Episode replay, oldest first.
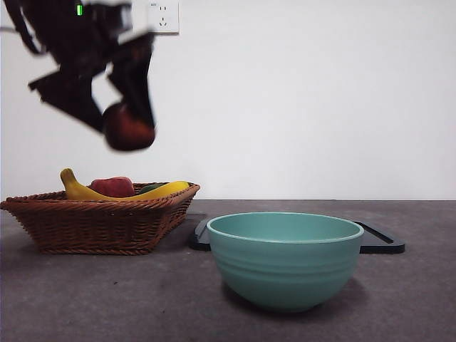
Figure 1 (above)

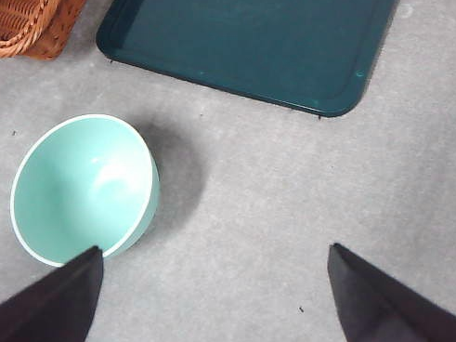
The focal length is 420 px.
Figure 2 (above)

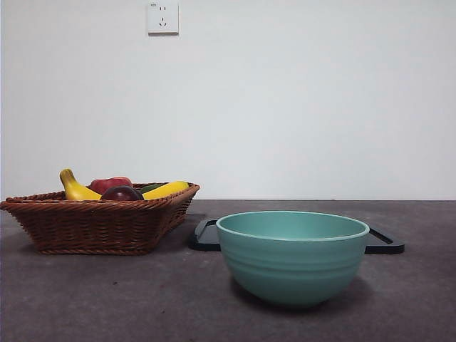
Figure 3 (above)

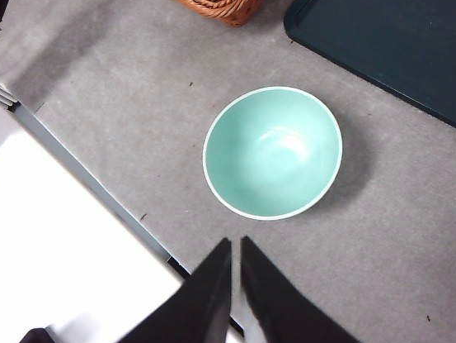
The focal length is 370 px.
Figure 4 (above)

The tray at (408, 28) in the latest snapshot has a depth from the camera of 362 mm.
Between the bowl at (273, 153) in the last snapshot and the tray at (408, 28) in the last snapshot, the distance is 181 mm.
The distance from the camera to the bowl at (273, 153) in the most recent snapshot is 371 mm.
